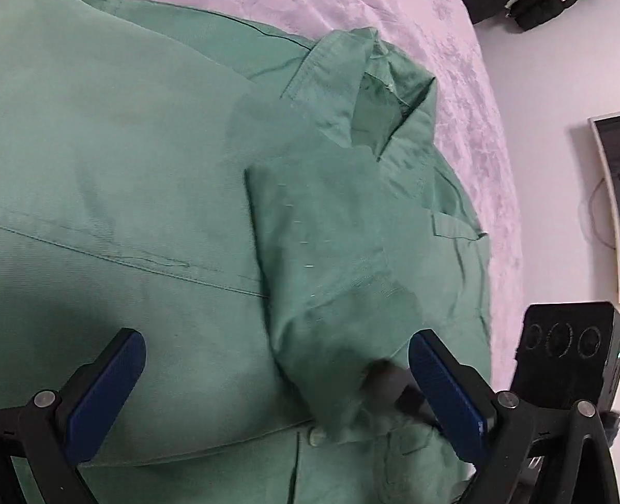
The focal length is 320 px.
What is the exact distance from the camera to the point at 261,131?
161mm

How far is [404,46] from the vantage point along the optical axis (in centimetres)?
30.1

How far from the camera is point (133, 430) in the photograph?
0.104 meters

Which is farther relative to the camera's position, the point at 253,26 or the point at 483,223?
the point at 483,223

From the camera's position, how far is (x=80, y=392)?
0.061m

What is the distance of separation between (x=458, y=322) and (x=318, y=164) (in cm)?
23.7

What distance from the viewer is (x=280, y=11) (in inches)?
7.39

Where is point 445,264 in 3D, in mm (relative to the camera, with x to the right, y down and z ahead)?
(133, 13, 293)

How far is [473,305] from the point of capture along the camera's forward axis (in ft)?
1.114

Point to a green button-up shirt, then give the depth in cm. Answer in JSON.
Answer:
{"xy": [93, 176], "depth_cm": 10.2}

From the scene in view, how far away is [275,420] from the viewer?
0.154 metres

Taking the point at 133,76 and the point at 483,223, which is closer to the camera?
the point at 133,76

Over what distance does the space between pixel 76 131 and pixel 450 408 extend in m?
0.165

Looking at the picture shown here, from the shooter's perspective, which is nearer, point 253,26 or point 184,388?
point 184,388

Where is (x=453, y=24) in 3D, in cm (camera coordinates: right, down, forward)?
(35.6, -52.3, 55.2)

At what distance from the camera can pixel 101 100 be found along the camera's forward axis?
10.3 centimetres

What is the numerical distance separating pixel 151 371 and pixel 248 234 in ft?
0.259

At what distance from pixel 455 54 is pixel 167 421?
0.699 meters
